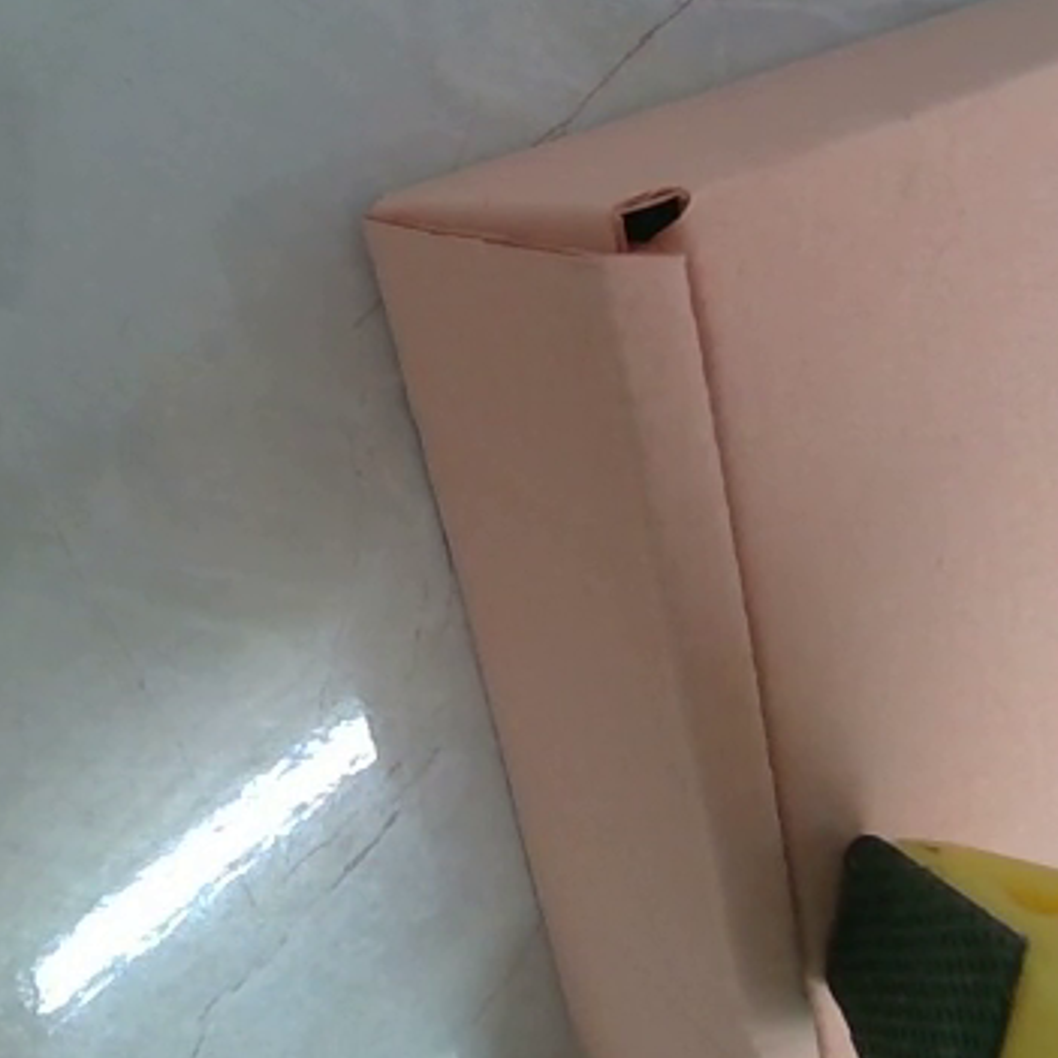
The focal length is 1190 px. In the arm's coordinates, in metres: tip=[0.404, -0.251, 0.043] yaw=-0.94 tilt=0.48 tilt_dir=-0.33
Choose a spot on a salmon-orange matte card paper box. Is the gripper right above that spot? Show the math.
Salmon-orange matte card paper box: pixel (893, 495)
Spot straight below the gripper: (269, 771)
Error right in the image ≈ 0.033 m
Error up in the image ≈ 0.034 m
Image right, in the arm's axes = (cos(yaw), sin(yaw)) = (cos(-0.94), sin(-0.94)) = (0.590, -0.808)
Image up, in the arm's axes = (-sin(yaw), cos(yaw)) = (0.808, 0.590)
Move = error right × image right + error up × image up = 0.033 × (0.590, -0.808) + 0.034 × (0.808, 0.590) = (0.047, -0.007) m
Target = tip + move = (0.404, -0.251) + (0.047, -0.007) = (0.451, -0.258) m
Length of the move = √(0.047² + (-0.007)²) = 0.048 m
Lined up (within 0.02 m)? 0.048 ≥ 0.02, so no
